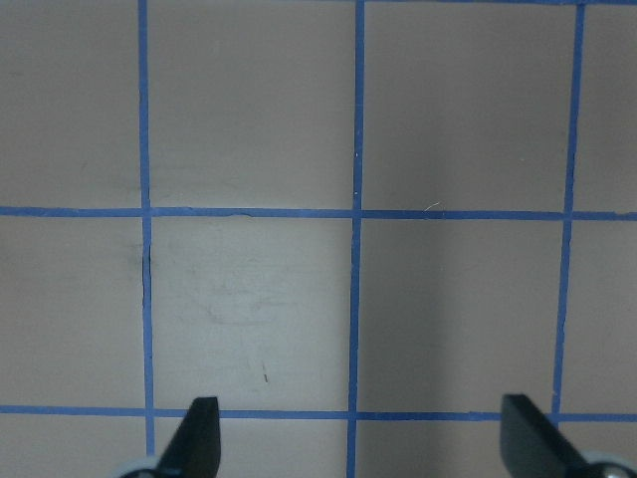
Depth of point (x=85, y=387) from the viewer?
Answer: 54.5 centimeters
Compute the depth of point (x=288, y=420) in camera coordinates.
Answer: 54.7 centimeters
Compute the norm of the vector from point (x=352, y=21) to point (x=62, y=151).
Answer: 35.9 centimeters
